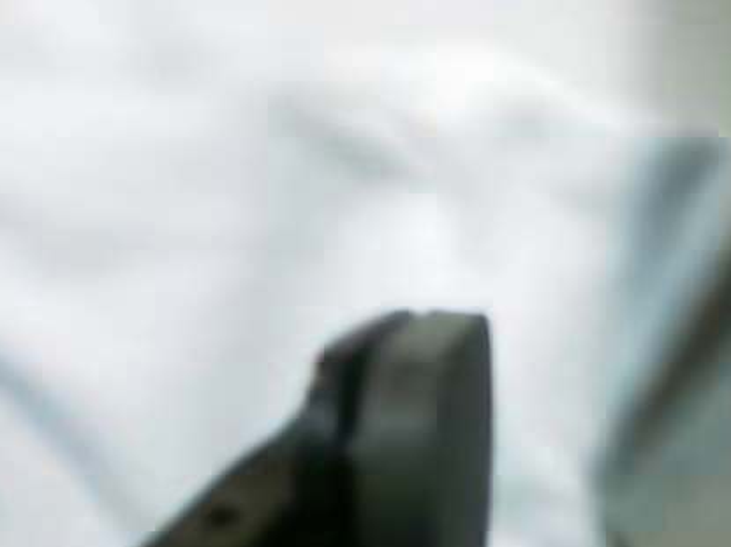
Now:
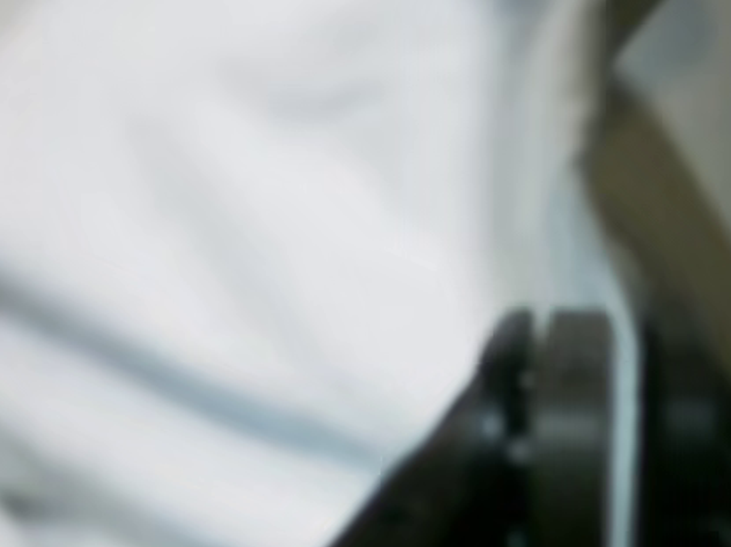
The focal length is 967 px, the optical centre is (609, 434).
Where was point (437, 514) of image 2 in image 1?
on the gripper
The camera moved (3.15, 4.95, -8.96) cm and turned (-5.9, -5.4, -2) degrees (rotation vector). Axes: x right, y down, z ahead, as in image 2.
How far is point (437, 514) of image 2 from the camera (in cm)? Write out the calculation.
Match in image 1: it moves with the camera, so can't triangulate
Depth by eye ≈ 8.5 cm
